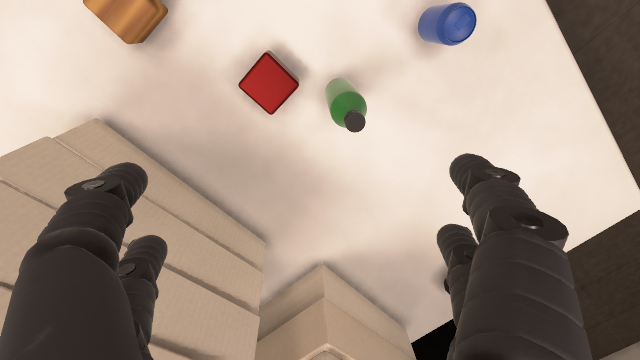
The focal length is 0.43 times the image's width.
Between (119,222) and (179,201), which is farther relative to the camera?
(179,201)

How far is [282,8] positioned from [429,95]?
1.193 feet

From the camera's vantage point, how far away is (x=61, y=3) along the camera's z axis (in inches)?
21.09

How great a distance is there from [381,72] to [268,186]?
384mm

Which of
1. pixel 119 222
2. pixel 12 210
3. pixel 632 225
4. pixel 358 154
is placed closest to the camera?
pixel 119 222

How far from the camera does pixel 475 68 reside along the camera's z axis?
634 mm

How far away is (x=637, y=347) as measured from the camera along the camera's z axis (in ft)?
8.877

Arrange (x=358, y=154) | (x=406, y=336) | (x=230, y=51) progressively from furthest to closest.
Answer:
(x=406, y=336) → (x=358, y=154) → (x=230, y=51)

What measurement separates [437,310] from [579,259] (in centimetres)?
187.5

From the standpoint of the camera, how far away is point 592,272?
2.218 m

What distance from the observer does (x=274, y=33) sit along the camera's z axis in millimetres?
579

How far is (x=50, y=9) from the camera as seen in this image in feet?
1.769

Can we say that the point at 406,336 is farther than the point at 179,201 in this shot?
Yes

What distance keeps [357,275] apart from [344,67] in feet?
2.051

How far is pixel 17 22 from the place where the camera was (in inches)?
21.49

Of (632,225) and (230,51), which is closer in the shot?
(230,51)

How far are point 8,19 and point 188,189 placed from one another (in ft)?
1.471

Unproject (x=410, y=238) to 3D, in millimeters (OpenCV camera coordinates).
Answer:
(268, 173, 858)

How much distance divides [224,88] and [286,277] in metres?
0.585

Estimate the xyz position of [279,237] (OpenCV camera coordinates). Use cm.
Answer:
(-11.6, 16.5, 82.8)

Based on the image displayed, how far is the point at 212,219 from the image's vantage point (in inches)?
27.73

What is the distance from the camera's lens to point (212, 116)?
0.652 m

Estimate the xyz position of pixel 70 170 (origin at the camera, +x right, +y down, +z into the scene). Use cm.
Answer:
(-42.8, -1.6, 49.7)
